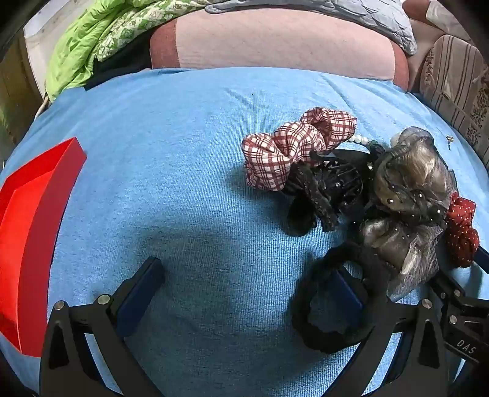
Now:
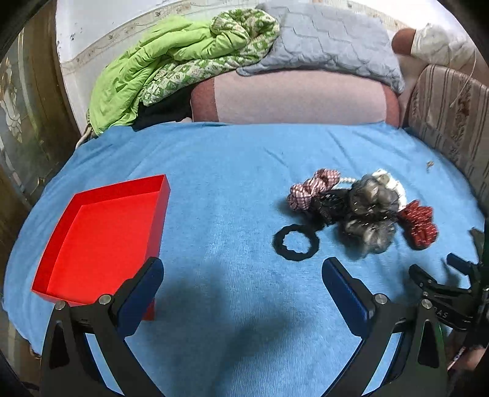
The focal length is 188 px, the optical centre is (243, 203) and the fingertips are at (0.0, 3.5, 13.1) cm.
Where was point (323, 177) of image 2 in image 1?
[320, 123]
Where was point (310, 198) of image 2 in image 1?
[288, 167]
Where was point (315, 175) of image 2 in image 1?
[303, 119]
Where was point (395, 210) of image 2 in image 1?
[446, 207]
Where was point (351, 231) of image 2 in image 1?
[375, 248]
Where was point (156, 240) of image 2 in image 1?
[49, 237]
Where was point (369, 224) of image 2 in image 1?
[410, 236]
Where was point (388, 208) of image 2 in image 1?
[439, 202]
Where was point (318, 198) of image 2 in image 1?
[307, 166]
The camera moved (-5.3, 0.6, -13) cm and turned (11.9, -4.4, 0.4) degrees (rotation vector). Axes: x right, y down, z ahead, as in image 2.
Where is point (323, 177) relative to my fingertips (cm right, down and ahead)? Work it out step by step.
Match in image 1: (320, 123)
Lens distortion: too large to triangulate
Estimated depth ≈ 23.6 cm
Right of the camera ≈ 10.9 cm
Down from the camera ≈ -3.5 cm
From the fingertips = (right, down, depth) - fingertips = (10.9, -3.5, 23.6) - (0.0, 3.5, 13.1) = (10.9, -7.0, 10.5) cm
Would closing now pinch that exact spot? no
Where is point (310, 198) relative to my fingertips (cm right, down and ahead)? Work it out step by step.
Match in image 1: (288, 167)
Lens distortion: small
With the camera's turn undone = (288, 167) rotated by (-11.9, 4.4, -0.4) degrees = (303, 206)
Shift in y = 206 - 198 = 8 px, too small to triangulate
Estimated depth ≈ 23.0 cm
Right of the camera ≈ 8.6 cm
Down from the camera ≈ -0.6 cm
From the fingertips = (right, down, depth) - fingertips = (8.6, -0.6, 23.0) - (0.0, 3.5, 13.1) = (8.6, -4.1, 9.9) cm
Would closing now pinch that exact spot? no
